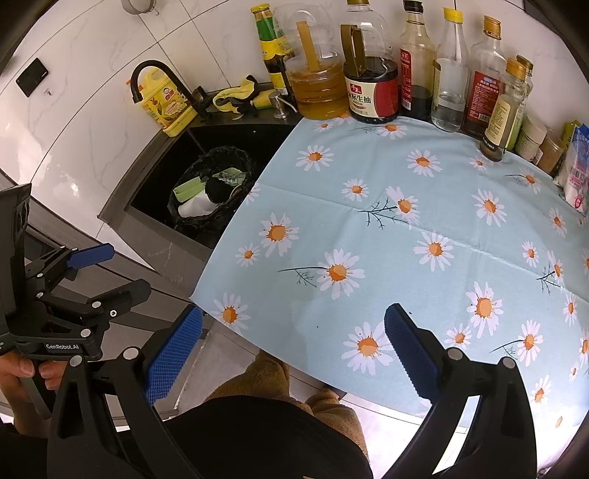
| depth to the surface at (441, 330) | 20.5 cm |
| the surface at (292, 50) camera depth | 32.2 cm |
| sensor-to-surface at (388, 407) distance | 18.7 cm |
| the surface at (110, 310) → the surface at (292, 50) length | 49.0 cm |
